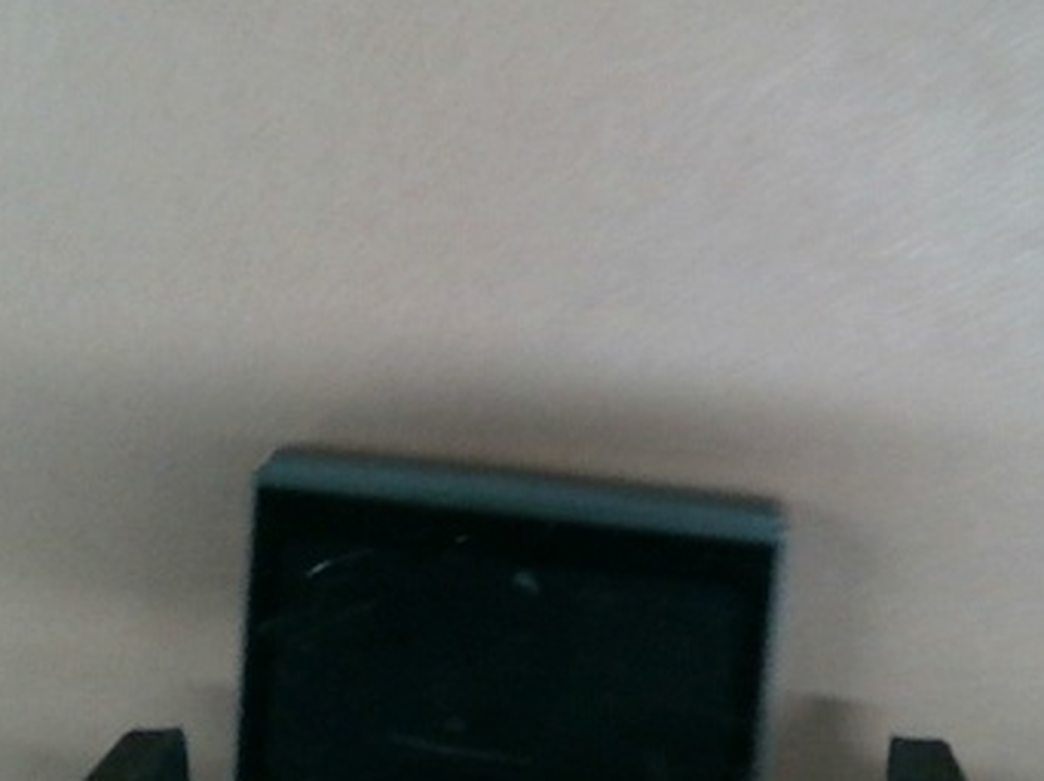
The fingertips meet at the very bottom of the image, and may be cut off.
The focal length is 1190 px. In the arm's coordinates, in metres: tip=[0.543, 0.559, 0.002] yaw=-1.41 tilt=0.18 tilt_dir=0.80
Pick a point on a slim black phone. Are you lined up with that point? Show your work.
Slim black phone: pixel (506, 666)
Going straight down, the gripper lands at: (548, 764)
Error right in the image ≈ -0.002 m
Error up in the image ≈ 0.018 m
Image right, in the arm's axes = (cos(yaw), sin(yaw)) = (cos(-1.41), sin(-1.41)) = (0.160, -0.987)
Image up, in the arm's axes = (-sin(yaw), cos(yaw)) = (0.987, 0.160)
Move = error right × image right + error up × image up = -0.002 × (0.160, -0.987) + 0.018 × (0.987, 0.160) = (0.017, 0.005) m
Target = tip + move = (0.543, 0.559) + (0.017, 0.005) = (0.560, 0.564) m
Distance to move = √(0.017² + 0.005²) = 0.018 m
Lined up (within 0.02 m)? 0.018 < 0.02, so yes
